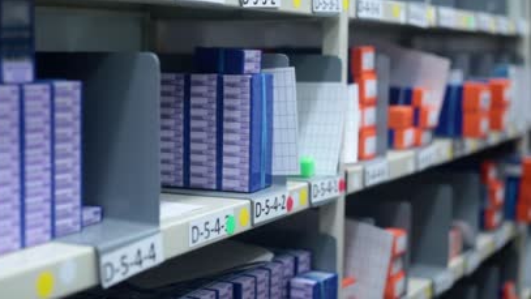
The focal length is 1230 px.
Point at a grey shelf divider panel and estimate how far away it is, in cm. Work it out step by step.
Location: (116, 144)
Edge pixels: (108, 55), (127, 243)
Size in the image = sqrt((127 - 108)^2 + (243 - 55)^2) = 189 px
Actual size ≈ 24.0 cm
Distance from the camera = focal length * actual size / size in the image = 1230 * 24.0 / 189 = 156.2 cm
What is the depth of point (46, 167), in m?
1.435
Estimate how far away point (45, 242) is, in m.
1.450
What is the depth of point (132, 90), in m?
1.552
